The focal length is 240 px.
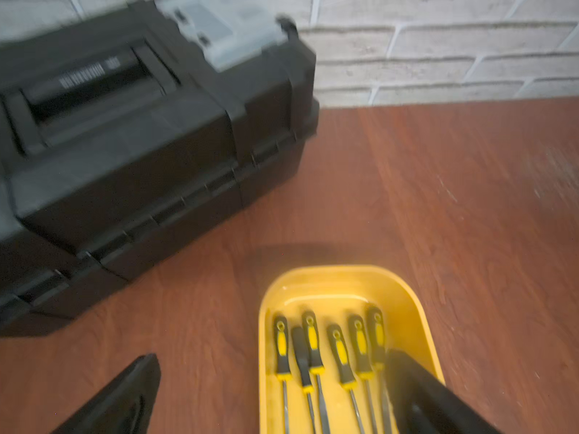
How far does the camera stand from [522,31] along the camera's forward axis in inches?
17.12

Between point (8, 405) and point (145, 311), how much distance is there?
16.1cm

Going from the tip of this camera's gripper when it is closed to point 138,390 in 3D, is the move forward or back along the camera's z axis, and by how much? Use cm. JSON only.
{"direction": "back", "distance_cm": 2.0}

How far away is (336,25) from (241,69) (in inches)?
10.07

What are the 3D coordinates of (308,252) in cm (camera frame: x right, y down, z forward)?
(2.6, 4.7, 34.3)

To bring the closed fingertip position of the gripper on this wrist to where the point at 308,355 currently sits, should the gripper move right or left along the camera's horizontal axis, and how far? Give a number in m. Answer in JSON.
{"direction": "right", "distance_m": 0.026}

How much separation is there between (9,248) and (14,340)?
21.5 cm

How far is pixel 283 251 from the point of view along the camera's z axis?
13.43 inches

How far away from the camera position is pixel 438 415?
6.7 cm

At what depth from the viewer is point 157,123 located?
20.6 centimetres

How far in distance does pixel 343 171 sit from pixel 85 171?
1.125 ft

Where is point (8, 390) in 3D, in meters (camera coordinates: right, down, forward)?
(-0.318, 0.183, 0.249)

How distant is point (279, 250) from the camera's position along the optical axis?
0.342 meters

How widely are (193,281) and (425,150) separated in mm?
434

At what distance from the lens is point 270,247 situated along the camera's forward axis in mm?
343

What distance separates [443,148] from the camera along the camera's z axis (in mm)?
453

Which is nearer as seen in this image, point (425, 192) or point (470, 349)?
point (470, 349)

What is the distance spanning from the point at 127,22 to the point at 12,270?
26.8 cm

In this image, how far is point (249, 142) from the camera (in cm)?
25.7

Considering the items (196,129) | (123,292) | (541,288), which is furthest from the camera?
(541,288)

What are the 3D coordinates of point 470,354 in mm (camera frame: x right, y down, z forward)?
(214, 153, 299)

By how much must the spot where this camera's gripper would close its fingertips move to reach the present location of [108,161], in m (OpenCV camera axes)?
(-0.136, -0.093, 0.087)

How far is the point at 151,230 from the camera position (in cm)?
23.6

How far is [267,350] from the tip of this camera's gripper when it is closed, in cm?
20.6

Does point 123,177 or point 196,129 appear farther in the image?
point 196,129

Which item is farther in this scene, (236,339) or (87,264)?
(236,339)

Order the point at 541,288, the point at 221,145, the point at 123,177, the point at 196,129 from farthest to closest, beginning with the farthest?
the point at 541,288 > the point at 221,145 > the point at 196,129 > the point at 123,177
